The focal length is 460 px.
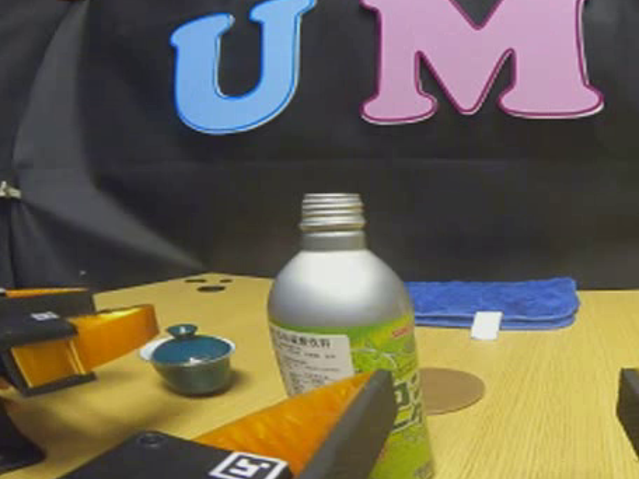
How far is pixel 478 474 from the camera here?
0.22 metres

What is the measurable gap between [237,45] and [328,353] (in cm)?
75.5

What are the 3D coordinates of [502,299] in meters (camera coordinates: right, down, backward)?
(0.244, 0.095, -0.561)

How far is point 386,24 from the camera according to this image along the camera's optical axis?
63.9cm

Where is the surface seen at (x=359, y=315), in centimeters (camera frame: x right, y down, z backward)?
(1.4, 3.3, -17.1)

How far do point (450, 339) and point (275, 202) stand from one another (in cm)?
44.5

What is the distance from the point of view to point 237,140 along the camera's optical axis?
2.639 ft

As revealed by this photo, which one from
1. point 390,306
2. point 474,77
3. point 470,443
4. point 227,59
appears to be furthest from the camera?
point 227,59

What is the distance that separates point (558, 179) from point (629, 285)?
23.1cm

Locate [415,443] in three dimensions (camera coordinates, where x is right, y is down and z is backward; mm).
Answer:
(39, 118, -202)

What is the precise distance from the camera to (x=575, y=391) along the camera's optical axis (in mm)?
294

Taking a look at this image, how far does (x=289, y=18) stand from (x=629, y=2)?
563 mm

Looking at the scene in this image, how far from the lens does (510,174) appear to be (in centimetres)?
60.9

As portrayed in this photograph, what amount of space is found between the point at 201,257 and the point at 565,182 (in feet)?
2.37

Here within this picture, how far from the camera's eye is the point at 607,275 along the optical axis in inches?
22.81

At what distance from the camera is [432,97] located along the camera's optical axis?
0.64 meters

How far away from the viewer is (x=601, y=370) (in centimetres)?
31.7

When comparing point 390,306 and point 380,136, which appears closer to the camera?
point 390,306

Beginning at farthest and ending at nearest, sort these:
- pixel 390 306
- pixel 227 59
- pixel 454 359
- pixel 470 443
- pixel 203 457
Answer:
pixel 227 59 > pixel 454 359 > pixel 470 443 > pixel 390 306 > pixel 203 457

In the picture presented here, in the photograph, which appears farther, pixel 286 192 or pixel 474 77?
pixel 286 192

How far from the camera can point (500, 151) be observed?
1.989ft

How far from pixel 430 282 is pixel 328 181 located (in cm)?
25.9

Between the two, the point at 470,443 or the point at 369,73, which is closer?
the point at 470,443
